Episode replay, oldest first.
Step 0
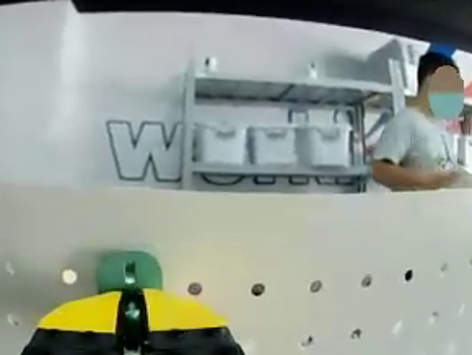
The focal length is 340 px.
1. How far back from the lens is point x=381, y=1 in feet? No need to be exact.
8 feet
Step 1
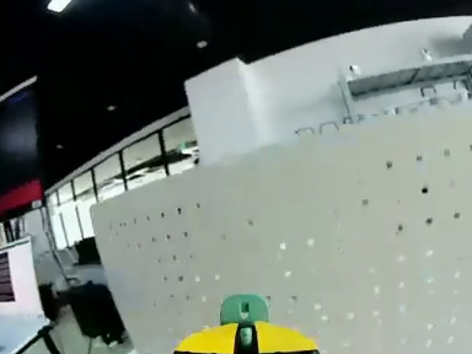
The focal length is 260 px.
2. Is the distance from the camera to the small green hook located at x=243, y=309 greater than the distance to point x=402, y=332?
no
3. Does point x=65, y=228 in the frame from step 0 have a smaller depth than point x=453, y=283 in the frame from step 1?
yes
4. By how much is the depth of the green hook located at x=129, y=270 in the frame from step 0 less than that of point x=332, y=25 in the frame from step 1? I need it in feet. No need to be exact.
7 feet
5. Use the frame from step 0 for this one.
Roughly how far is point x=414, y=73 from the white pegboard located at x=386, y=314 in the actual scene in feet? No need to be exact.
9 feet
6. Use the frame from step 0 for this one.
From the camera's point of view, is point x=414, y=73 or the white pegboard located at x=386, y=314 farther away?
point x=414, y=73
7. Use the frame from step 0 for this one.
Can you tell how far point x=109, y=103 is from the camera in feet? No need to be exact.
8 feet
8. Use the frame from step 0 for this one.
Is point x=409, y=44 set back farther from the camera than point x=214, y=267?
yes
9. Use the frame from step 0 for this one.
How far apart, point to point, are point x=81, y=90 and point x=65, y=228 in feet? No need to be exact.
9 feet
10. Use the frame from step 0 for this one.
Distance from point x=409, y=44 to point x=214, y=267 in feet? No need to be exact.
10 feet
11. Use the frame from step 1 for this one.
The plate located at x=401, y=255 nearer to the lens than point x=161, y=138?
yes
